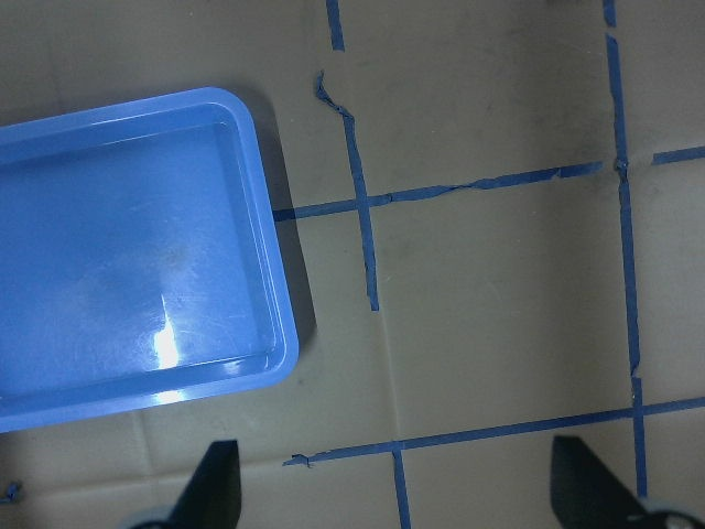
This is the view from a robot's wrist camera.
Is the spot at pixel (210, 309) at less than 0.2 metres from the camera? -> No.
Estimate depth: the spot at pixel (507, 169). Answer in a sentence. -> The camera sees the spot at pixel (507, 169) at a depth of 46.1 centimetres.
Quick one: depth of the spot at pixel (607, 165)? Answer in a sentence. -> From the viewpoint of this photo, the spot at pixel (607, 165) is 46.0 centimetres away.
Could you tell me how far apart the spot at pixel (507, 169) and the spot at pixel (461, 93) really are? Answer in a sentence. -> A string stretched from the spot at pixel (507, 169) to the spot at pixel (461, 93) would measure 7.9 centimetres.
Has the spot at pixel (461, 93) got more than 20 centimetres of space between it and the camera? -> Yes.
